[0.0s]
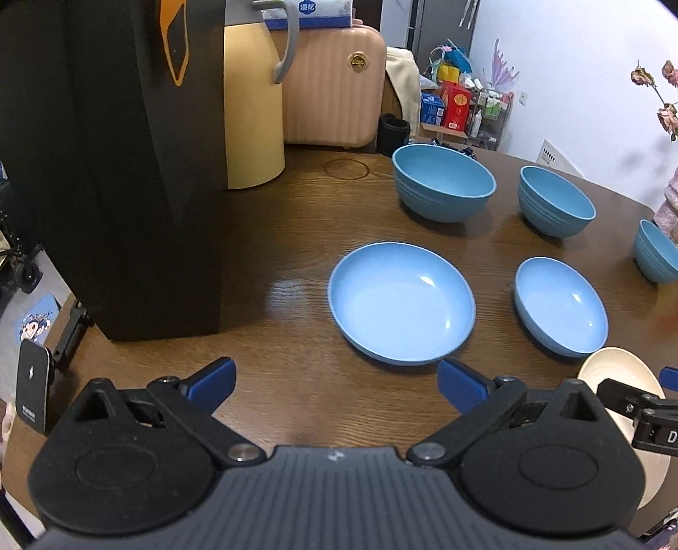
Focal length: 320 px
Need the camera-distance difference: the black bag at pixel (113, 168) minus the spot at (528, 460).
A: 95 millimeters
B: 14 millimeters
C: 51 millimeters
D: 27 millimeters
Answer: A: 95 millimeters
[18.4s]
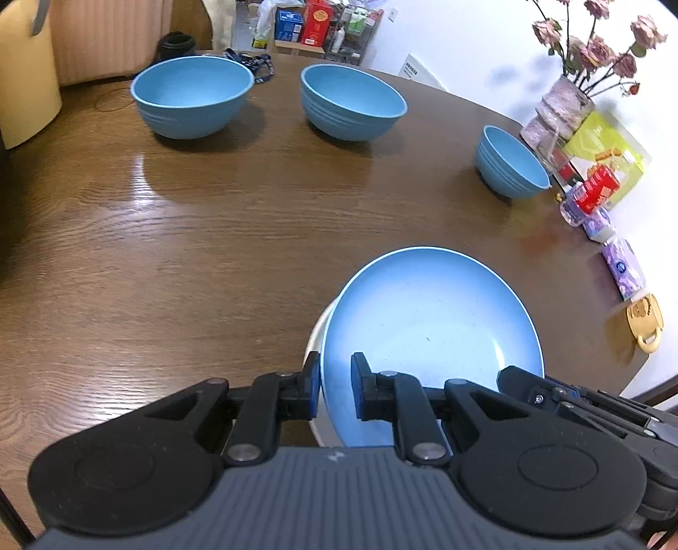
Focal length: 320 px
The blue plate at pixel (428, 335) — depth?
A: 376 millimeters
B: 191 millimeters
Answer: B: 191 millimeters
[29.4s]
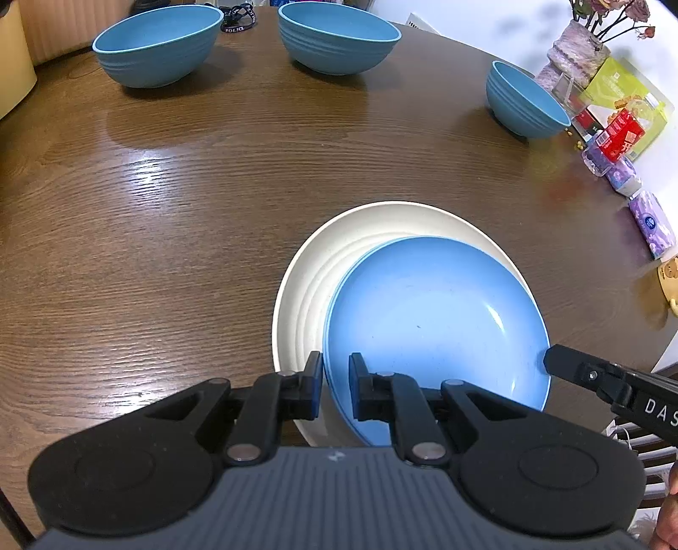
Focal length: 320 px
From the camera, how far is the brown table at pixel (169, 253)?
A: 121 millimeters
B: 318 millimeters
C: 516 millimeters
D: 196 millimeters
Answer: D: 196 millimeters
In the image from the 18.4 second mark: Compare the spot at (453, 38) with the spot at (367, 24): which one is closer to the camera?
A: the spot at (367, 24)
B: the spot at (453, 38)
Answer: B: the spot at (453, 38)
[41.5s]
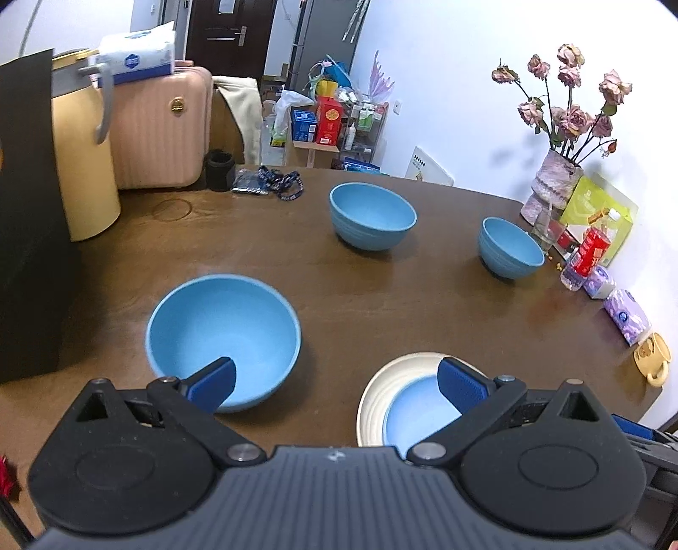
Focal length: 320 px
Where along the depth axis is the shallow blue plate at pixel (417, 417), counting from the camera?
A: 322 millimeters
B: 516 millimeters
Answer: A: 322 millimeters
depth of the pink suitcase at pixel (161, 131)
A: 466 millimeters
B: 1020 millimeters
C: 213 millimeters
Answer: A: 466 millimeters
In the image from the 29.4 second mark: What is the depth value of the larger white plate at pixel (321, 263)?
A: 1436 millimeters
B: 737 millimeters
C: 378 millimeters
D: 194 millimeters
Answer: D: 194 millimeters
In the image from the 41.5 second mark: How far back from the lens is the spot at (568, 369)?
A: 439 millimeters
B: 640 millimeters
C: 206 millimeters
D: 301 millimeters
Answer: A: 439 millimeters
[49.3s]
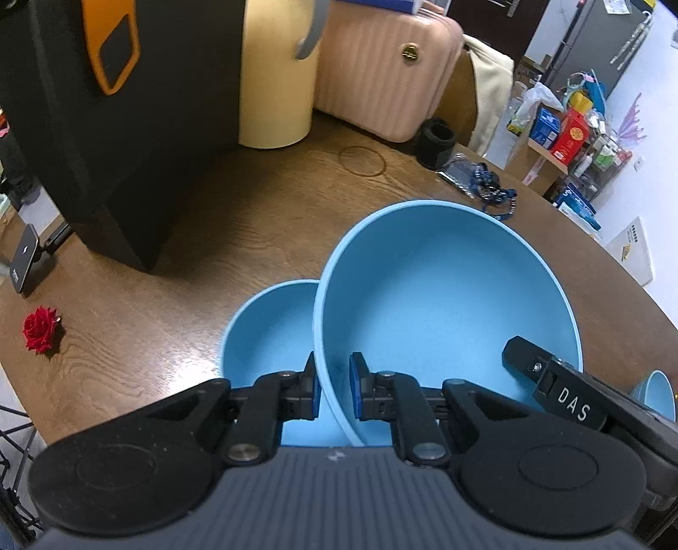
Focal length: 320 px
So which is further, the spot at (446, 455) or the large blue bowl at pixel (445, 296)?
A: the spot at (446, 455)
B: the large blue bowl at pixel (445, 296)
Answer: B: the large blue bowl at pixel (445, 296)
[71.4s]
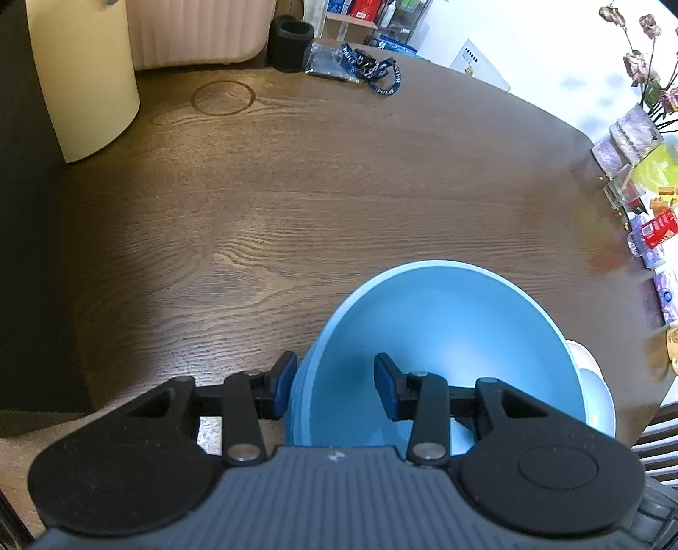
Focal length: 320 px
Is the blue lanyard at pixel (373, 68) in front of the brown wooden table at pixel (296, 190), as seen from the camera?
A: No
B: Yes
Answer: A: No
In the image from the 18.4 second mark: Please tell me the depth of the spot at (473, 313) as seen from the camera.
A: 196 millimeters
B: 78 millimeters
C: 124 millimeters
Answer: A: 196 millimeters
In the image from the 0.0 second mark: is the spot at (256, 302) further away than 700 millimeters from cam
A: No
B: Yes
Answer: A: No
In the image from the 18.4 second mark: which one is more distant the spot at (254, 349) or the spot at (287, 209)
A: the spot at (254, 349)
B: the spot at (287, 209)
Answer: B: the spot at (287, 209)
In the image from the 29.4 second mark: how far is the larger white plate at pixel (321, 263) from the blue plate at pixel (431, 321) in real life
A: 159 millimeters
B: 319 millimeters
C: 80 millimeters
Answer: C: 80 millimeters
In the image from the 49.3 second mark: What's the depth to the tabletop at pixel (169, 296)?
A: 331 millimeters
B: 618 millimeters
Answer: A: 331 millimeters
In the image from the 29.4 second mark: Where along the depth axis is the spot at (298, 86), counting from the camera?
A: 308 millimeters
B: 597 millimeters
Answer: A: 308 millimeters
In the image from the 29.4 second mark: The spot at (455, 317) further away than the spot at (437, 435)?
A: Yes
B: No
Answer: A: Yes
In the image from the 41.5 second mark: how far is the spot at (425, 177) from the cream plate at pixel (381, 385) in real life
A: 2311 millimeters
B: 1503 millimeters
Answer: B: 1503 millimeters
